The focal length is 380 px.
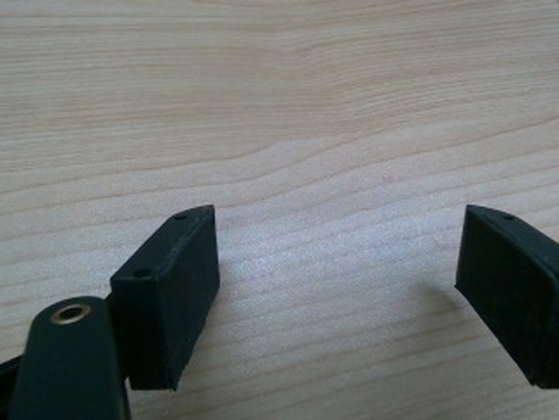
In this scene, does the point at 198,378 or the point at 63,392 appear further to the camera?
the point at 198,378

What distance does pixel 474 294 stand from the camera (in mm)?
93

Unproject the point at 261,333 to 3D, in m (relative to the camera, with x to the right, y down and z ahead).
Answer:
(-0.006, 0.039, 0.122)

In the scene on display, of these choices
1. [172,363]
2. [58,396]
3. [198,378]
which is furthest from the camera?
[198,378]

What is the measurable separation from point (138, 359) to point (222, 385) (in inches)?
1.93

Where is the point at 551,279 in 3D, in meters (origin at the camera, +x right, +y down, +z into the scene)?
(0.050, 0.013, 0.066)

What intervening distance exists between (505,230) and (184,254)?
0.07 m

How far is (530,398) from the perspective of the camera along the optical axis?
114mm

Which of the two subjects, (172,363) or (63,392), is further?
(172,363)

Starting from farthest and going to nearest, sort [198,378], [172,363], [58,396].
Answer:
[198,378] → [172,363] → [58,396]

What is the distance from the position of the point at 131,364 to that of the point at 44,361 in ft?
0.07

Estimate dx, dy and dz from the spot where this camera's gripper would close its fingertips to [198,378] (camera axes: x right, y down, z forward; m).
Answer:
(-0.041, 0.043, 0.002)

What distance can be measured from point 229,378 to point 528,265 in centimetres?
8.7

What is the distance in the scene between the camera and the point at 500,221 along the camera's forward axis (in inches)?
3.40

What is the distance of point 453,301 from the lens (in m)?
0.13

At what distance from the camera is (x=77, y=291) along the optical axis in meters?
0.12

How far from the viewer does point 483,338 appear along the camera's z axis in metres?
0.12

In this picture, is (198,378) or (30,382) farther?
(198,378)

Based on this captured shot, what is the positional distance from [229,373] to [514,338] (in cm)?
7.9

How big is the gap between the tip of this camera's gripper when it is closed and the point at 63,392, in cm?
7.8

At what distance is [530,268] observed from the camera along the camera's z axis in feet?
0.24

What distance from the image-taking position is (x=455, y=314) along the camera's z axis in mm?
126

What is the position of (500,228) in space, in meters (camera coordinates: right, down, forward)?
(0.050, 0.004, 0.083)

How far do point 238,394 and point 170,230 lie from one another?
58mm

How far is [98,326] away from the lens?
0.204 ft
